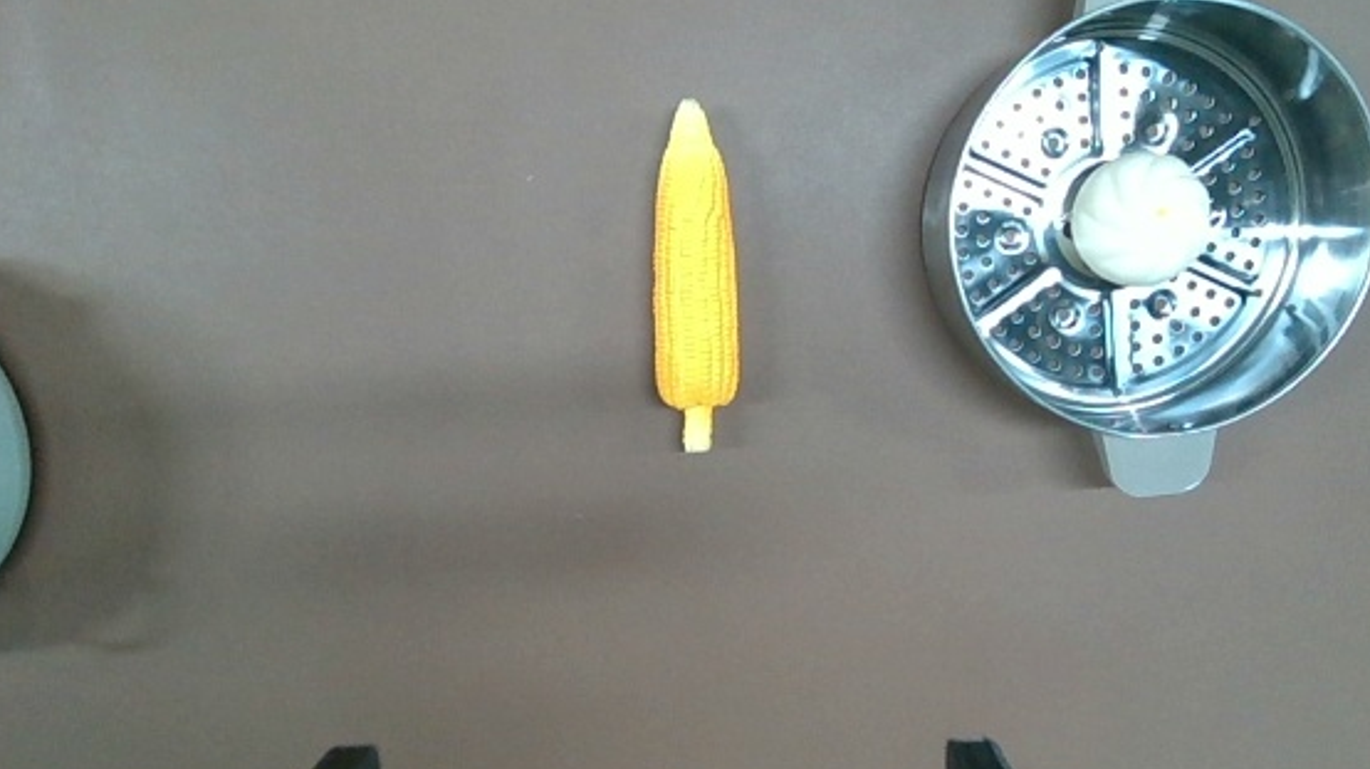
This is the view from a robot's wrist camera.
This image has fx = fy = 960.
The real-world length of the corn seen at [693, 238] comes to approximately 21.1 cm.
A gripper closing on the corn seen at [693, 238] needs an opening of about 4.8 cm.
